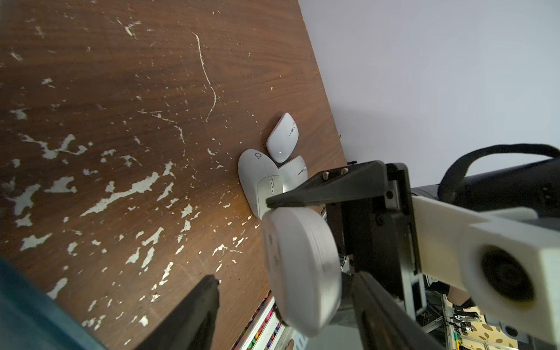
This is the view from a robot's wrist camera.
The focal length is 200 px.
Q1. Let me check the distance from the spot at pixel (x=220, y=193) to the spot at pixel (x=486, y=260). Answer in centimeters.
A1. 25.5 centimeters

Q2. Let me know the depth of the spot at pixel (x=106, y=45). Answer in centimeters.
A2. 19.6 centimeters

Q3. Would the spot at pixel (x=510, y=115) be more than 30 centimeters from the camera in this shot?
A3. Yes

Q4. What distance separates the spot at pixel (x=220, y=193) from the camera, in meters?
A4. 0.272 meters

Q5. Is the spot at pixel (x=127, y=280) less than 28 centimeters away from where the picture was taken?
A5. Yes

